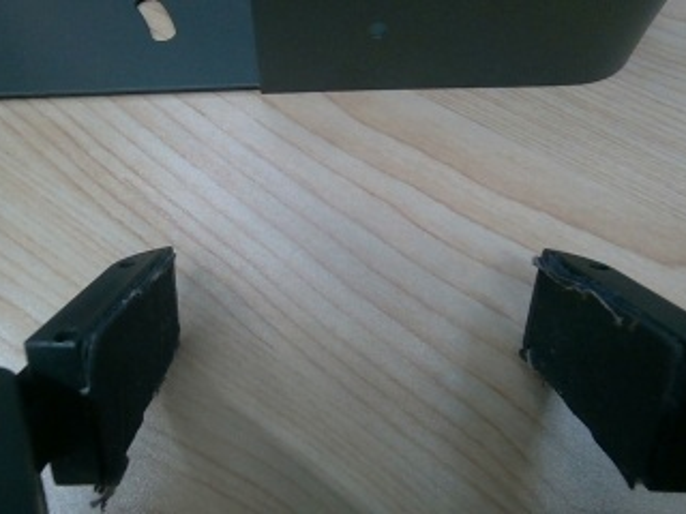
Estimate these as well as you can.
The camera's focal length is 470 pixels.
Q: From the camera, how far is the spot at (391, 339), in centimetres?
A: 10.4 cm.
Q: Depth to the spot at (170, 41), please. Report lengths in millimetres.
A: 143 mm.
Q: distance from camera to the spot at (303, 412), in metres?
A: 0.095 m.
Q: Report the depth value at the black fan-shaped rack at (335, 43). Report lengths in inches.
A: 4.9 in.
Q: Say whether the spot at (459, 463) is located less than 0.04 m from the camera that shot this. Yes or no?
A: No.
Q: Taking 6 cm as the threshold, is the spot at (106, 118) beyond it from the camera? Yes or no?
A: Yes.
